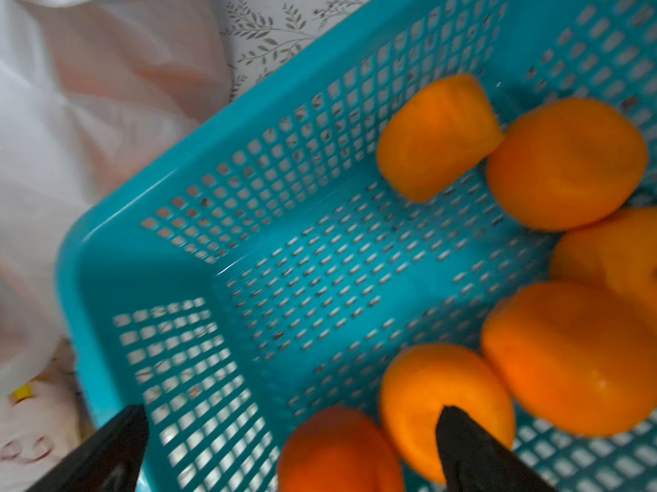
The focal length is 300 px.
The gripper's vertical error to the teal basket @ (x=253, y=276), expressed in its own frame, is 4cm down.
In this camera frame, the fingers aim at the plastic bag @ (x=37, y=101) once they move up.
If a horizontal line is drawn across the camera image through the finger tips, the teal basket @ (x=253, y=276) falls above it.
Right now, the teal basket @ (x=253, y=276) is 15cm from the gripper tips.
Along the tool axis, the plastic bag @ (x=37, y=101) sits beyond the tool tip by 7cm.
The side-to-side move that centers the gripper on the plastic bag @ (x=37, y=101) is 11cm left.
